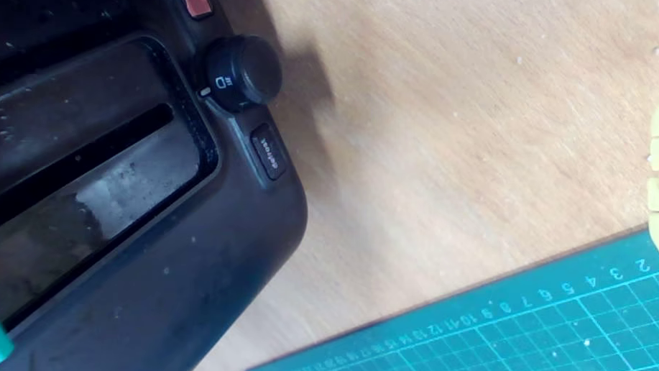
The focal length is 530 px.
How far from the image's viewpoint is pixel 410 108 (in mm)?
347

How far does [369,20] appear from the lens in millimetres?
333

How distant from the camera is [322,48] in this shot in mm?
356

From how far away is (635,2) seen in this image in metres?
0.265

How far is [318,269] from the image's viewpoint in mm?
449

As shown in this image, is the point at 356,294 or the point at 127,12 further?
the point at 356,294

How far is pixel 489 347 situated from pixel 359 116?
0.672 ft

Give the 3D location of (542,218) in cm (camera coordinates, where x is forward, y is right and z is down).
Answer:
(34.1, 13.9, 2.1)

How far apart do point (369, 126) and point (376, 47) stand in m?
0.055

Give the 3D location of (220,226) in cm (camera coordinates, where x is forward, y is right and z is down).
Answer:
(30.1, -6.1, 2.3)

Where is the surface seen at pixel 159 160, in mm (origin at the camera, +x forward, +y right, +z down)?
(278, -87, -13)

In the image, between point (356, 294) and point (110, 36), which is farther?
point (356, 294)

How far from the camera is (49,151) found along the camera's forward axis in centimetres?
23.6

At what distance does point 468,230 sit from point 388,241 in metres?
0.064

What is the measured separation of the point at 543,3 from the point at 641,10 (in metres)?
0.048

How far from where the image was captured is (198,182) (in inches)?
11.47

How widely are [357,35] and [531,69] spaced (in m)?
0.110

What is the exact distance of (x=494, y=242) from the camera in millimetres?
364

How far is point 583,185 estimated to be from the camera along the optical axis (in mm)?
320

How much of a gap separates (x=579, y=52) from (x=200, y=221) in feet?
0.740

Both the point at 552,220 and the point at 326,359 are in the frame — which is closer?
the point at 552,220
